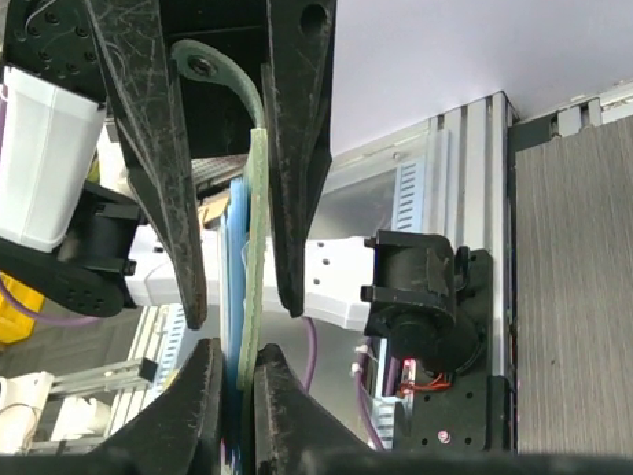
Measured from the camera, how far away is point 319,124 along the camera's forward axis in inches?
6.65

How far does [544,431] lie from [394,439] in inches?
5.07

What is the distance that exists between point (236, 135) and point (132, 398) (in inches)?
28.08

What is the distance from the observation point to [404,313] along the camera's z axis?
457 mm

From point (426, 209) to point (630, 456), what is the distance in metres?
0.33

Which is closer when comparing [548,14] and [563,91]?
[548,14]

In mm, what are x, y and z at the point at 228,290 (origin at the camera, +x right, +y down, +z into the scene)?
(-19, 11, 127)

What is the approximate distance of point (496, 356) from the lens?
53.1 centimetres

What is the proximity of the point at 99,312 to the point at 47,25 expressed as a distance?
0.859 ft

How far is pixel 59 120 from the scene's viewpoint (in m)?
0.32

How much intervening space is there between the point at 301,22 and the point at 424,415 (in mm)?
438

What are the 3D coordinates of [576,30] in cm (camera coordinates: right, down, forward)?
(25.7, -20.6, 63.9)

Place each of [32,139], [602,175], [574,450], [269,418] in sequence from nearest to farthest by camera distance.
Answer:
[269,418] → [32,139] → [574,450] → [602,175]

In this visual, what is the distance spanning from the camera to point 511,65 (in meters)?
0.69

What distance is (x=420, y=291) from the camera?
45.5 centimetres

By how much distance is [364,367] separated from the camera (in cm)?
61.2

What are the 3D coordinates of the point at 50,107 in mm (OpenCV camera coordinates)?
(-146, -71, 315)

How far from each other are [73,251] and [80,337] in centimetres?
251.6

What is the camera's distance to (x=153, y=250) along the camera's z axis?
0.46 metres

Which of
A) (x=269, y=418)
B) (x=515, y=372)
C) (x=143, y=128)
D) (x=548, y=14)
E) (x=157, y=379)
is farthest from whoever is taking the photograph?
(x=157, y=379)

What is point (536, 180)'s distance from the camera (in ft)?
2.02

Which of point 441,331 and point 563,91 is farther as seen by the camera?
point 563,91

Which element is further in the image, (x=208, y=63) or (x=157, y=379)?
(x=157, y=379)
